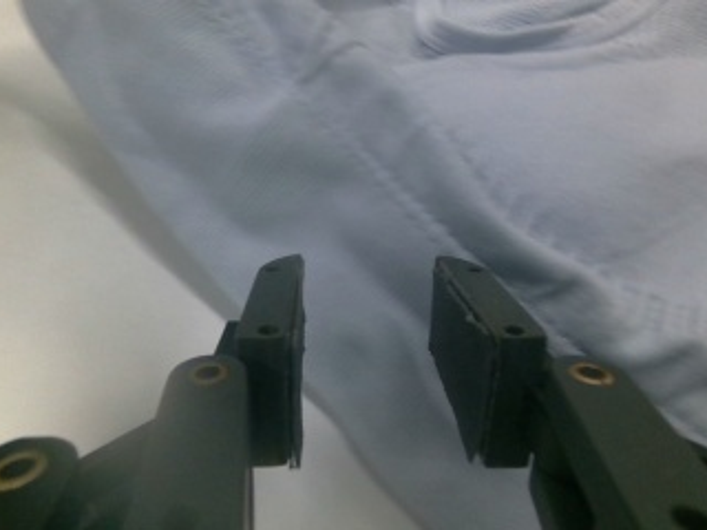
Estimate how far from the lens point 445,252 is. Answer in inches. 4.9 inches
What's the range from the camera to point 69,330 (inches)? 5.4 inches
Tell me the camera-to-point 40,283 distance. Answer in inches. 5.7 inches
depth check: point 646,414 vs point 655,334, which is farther point 655,334
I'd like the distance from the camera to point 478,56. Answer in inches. 9.0 inches
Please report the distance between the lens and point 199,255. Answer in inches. 5.6 inches
